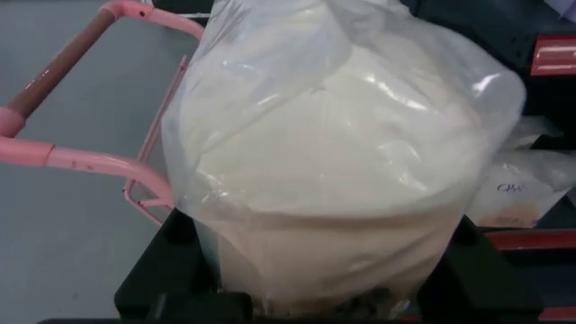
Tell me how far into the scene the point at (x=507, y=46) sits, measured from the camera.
35.1 centimetres
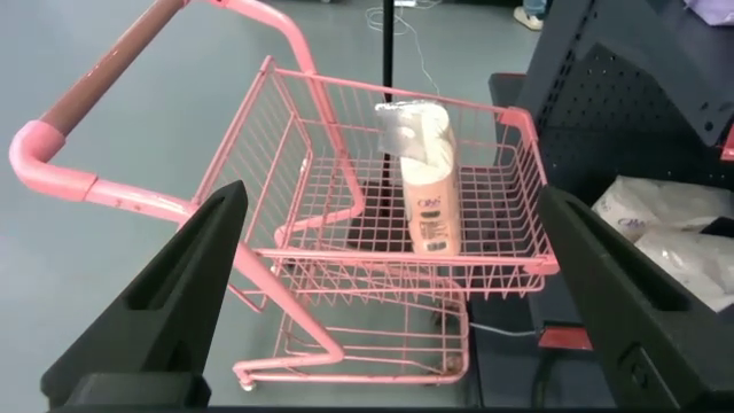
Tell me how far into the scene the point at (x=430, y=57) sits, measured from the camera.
200.9 centimetres
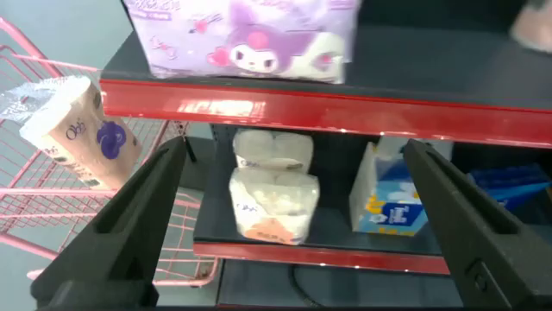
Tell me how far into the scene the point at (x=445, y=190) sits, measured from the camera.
9.4 centimetres
